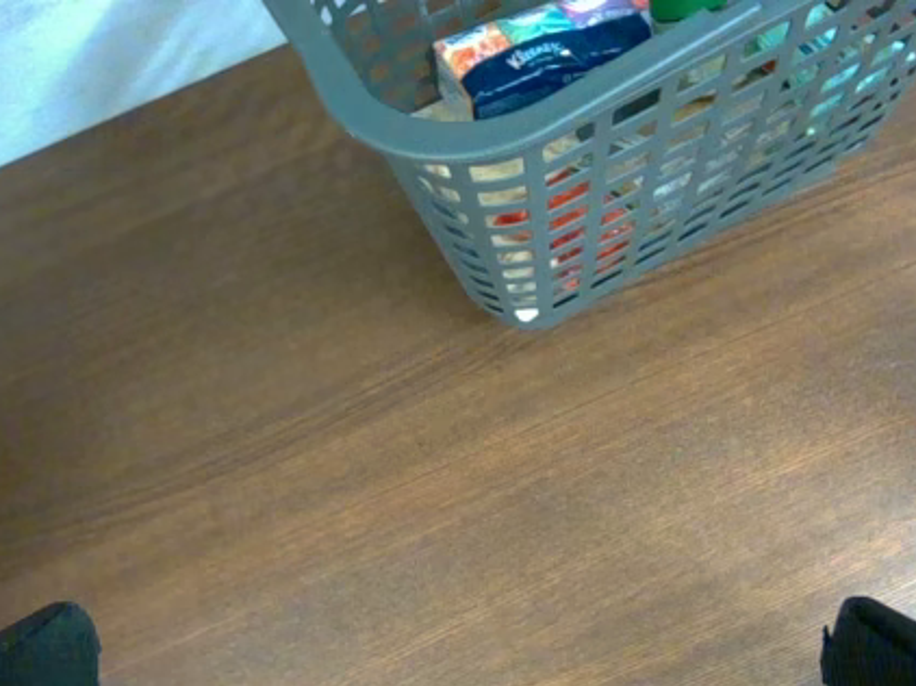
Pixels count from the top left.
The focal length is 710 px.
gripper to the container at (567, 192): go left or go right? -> right
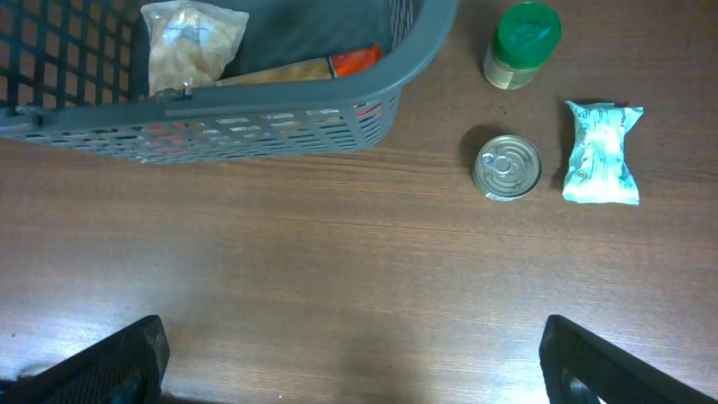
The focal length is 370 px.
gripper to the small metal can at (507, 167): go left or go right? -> right
